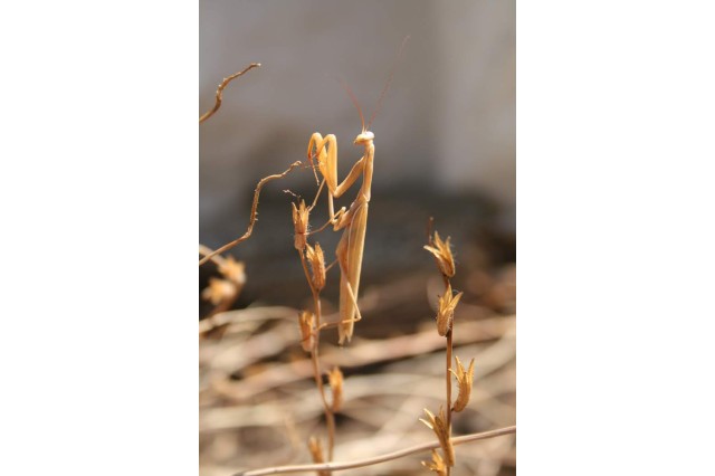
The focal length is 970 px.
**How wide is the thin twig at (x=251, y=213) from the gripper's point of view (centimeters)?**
Probably around 0.2 centimeters.

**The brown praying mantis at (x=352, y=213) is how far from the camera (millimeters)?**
About 281 millimeters from the camera.

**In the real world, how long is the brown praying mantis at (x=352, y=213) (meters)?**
That's around 0.091 meters.

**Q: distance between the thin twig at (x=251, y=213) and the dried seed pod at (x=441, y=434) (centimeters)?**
roughly 8.1 centimeters

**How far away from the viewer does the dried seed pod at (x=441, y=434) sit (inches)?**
It's roughly 10.2 inches from the lens.

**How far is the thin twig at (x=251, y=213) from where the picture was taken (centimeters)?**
The camera is 27.6 centimeters from the thin twig at (x=251, y=213).

